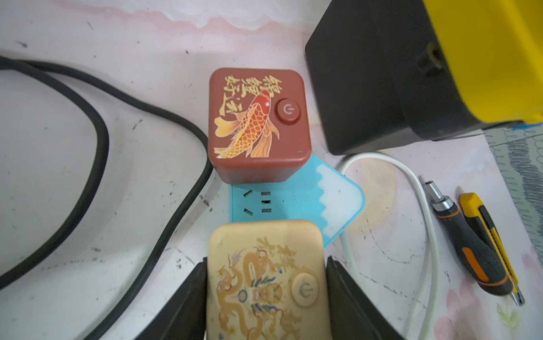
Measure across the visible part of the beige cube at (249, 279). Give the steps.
Real span ≈ 5.2 cm
Endpoints: (208, 279), (325, 279)
Span in pixels = 325 − 208 = 117 px
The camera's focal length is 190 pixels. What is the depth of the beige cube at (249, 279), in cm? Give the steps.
Distance = focal length × real span ÷ span in pixels = 190 × 5.2 ÷ 117 = 8.4 cm
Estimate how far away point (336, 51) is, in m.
0.189
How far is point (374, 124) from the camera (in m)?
0.158
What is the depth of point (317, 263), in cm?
8.7
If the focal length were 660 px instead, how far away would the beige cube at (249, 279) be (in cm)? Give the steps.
Distance = focal length × real span ÷ span in pixels = 660 × 5.2 ÷ 117 = 29.3 cm
